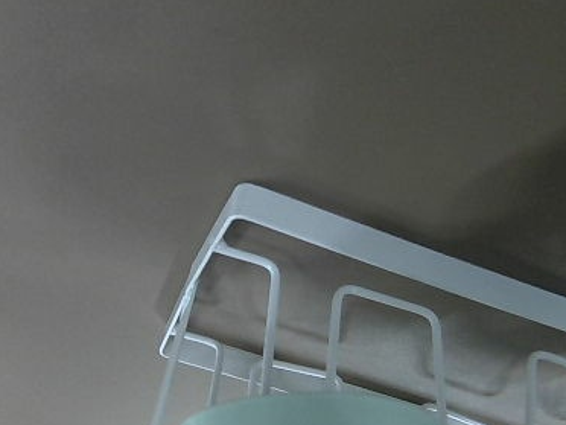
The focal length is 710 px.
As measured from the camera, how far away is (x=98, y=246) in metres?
0.296

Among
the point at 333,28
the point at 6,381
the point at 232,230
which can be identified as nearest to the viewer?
the point at 333,28

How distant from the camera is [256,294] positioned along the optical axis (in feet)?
1.015

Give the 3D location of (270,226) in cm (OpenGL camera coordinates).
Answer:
(-0.4, -0.5, -24.1)

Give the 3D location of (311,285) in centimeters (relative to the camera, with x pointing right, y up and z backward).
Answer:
(1.2, -3.1, -29.5)

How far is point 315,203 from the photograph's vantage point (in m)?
0.250

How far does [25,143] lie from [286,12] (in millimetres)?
113

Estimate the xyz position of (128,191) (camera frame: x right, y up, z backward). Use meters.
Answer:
(-0.057, 0.008, -0.263)

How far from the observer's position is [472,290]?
0.256m

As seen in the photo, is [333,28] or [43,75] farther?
[43,75]

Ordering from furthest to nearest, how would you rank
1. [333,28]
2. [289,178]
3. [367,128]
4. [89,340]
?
[89,340] → [289,178] → [367,128] → [333,28]

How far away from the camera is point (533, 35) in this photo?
182mm

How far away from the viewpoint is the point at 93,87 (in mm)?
223

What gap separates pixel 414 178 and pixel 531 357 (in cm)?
10.6

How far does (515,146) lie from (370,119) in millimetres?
44

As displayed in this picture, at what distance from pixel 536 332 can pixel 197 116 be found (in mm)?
171

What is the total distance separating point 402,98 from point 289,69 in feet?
0.109

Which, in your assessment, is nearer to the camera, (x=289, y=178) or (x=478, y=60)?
(x=478, y=60)

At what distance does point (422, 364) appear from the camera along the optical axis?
0.336 metres

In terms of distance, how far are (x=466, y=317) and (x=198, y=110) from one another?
5.76 inches

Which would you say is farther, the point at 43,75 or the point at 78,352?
the point at 78,352

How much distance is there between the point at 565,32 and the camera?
18.0 cm

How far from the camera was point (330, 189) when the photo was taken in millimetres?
243
